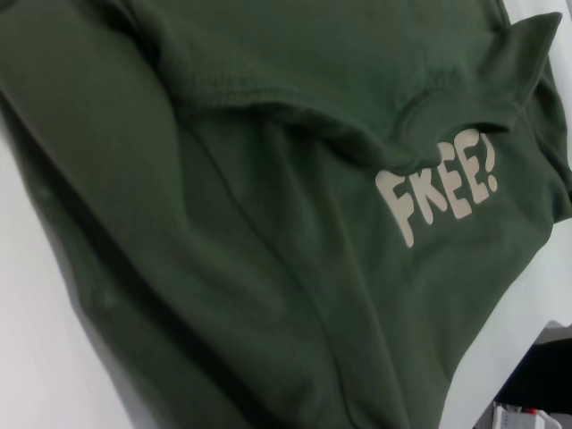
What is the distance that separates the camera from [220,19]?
0.827 ft

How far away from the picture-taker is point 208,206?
22.1 centimetres

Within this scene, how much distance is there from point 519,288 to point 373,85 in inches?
8.56

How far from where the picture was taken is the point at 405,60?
1.200ft

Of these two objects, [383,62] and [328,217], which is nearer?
[328,217]

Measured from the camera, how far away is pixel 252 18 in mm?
269

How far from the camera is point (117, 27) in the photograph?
0.702 feet

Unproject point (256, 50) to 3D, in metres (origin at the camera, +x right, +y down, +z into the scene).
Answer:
(-0.011, -0.082, 0.265)

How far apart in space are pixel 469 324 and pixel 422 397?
7.8 cm

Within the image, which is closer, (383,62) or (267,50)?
(267,50)

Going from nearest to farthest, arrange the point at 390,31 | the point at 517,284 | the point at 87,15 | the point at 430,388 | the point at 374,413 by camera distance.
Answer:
1. the point at 87,15
2. the point at 374,413
3. the point at 430,388
4. the point at 390,31
5. the point at 517,284

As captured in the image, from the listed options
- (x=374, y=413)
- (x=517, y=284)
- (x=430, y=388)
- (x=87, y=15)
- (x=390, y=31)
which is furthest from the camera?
(x=517, y=284)

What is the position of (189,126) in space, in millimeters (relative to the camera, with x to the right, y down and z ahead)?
(-38, -39, 227)

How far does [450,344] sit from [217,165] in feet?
0.64

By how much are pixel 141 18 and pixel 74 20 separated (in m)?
0.03

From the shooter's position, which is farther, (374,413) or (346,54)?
(346,54)

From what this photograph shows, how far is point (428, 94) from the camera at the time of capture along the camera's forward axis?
0.38 metres

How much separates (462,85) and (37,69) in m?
0.33

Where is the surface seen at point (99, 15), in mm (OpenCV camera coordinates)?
(-68, -77, 207)

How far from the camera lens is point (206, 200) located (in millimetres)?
221

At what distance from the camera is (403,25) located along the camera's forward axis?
37.9 centimetres

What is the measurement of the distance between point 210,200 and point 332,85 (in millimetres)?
121

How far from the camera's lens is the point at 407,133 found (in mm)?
345
